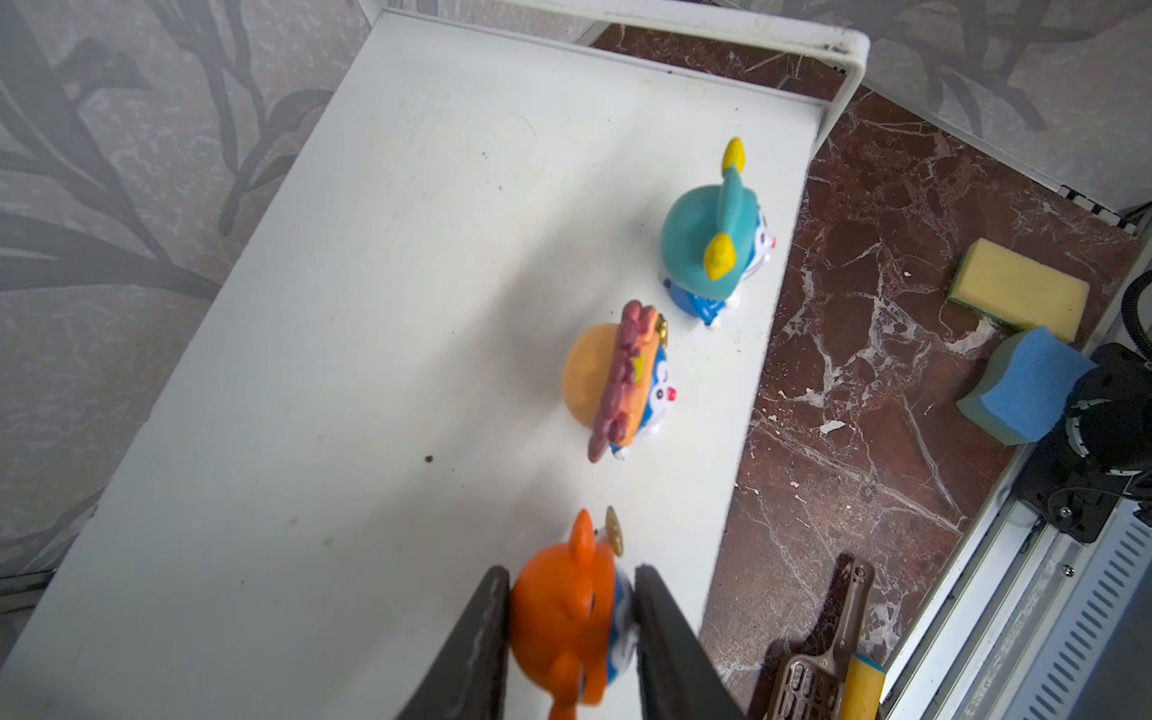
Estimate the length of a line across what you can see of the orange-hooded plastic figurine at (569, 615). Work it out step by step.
Real size ~ 2.5 cm
Edges: (511, 622), (631, 608)
Size in the image = sqrt((631 - 511)**2 + (622 - 608)**2) = 121 px
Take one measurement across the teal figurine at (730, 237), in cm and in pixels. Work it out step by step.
Real size ~ 2.7 cm
Edges: (677, 201), (764, 261)
Size in the image = sqrt((764 - 677)**2 + (261 - 201)**2) = 106 px
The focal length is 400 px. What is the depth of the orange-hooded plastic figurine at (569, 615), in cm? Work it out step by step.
Depth = focal length * real size / size in the image = 400 * 2.5 / 121 = 8.3 cm
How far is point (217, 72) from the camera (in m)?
0.34
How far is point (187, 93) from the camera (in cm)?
33.9
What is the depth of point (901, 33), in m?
0.55
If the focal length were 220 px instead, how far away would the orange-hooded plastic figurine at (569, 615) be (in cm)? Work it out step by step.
Depth = focal length * real size / size in the image = 220 * 2.5 / 121 = 4.5 cm
